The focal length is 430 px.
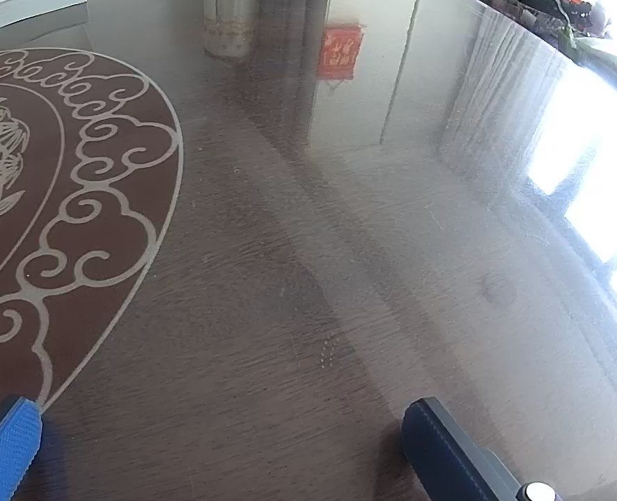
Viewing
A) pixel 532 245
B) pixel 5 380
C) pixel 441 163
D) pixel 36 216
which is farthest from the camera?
pixel 441 163

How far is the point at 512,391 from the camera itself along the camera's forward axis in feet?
0.442

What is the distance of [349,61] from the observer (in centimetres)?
27.1

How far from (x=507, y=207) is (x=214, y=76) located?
175 millimetres

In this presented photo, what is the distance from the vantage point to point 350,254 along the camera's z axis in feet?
0.525

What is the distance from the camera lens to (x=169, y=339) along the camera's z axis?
4.91 inches

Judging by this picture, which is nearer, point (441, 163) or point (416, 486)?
point (416, 486)

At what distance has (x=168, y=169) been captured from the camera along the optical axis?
6.85 inches

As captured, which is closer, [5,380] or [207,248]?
[5,380]

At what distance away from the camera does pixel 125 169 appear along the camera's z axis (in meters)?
0.171

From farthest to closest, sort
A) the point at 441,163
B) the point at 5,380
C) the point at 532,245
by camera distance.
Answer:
1. the point at 441,163
2. the point at 532,245
3. the point at 5,380

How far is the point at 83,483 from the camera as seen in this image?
0.300ft

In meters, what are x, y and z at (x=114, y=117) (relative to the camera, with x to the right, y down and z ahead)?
(-0.095, -0.069, 0.194)

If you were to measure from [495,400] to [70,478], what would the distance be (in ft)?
0.445

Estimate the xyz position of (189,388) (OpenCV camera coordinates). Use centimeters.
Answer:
(-3.4, 4.0, 11.6)

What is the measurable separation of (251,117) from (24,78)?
0.518ft

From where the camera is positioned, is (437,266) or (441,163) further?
(441,163)

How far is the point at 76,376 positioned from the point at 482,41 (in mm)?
439

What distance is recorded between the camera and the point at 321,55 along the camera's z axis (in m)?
0.271

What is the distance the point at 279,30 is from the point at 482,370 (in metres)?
0.266

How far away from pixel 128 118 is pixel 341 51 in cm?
16.1

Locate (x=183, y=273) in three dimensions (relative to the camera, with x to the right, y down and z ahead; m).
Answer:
(-0.042, 0.008, 0.141)

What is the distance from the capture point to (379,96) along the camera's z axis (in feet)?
0.801
